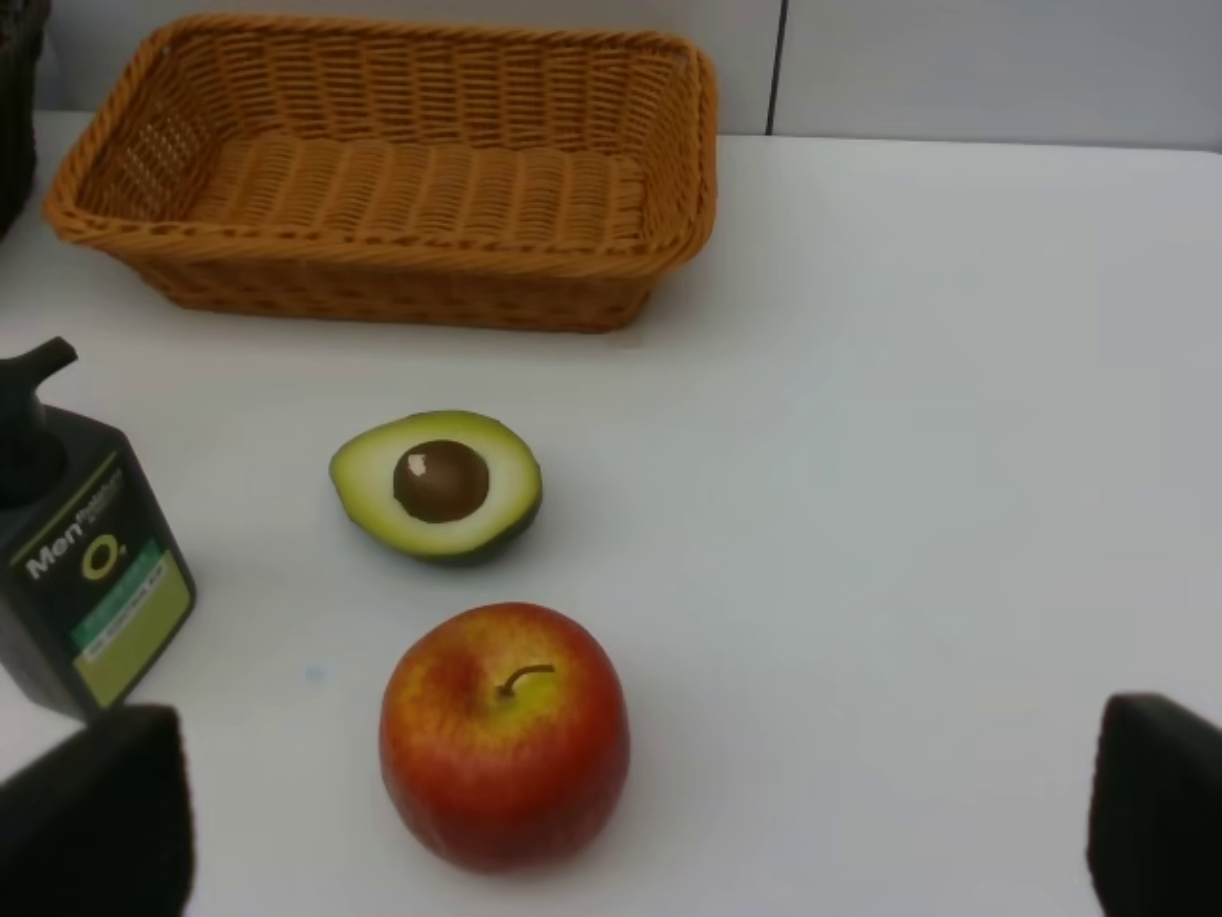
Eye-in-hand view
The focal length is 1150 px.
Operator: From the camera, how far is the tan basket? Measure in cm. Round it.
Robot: 62
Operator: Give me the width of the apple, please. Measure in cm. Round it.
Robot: 7
